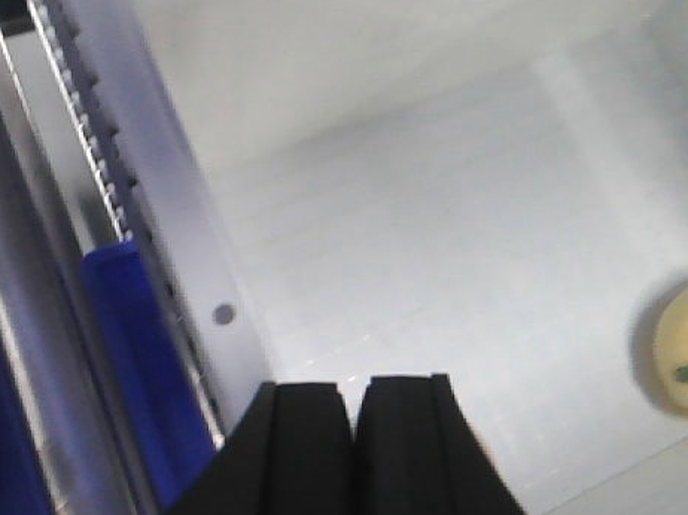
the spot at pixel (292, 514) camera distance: 86 millimetres.
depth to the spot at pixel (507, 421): 421 millimetres.
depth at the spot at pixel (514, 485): 407 millimetres.
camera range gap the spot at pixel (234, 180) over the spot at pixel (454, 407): 339 millimetres.
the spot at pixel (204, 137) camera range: 398 millimetres.
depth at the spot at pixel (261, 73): 363 millimetres.
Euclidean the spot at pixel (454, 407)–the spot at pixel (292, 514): 30 millimetres.
